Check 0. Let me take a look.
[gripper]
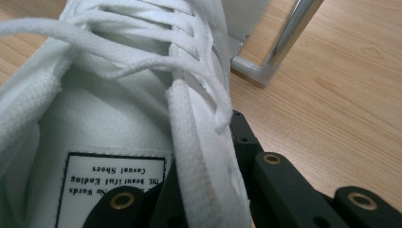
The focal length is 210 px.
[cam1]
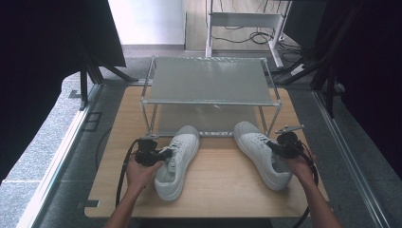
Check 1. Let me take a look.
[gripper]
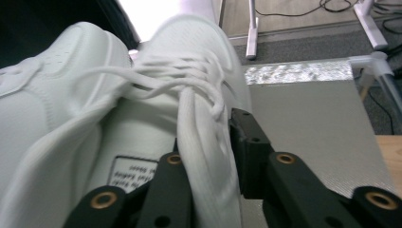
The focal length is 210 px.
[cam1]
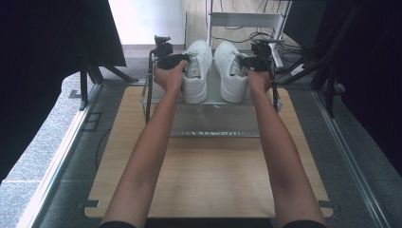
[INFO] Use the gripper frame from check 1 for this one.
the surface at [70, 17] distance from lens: 1354 millimetres
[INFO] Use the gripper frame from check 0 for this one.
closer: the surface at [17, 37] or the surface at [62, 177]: the surface at [62, 177]
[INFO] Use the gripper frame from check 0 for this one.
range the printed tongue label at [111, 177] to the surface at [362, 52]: 237 millimetres
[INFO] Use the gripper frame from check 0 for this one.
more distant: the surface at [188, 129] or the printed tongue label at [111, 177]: the printed tongue label at [111, 177]
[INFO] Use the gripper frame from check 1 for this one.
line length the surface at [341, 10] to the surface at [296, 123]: 1809 millimetres
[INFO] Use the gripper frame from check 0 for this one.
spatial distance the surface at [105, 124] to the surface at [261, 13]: 179 millimetres
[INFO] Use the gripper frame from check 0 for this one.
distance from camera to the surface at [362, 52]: 195 millimetres
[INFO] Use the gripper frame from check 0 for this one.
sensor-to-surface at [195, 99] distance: 79 millimetres
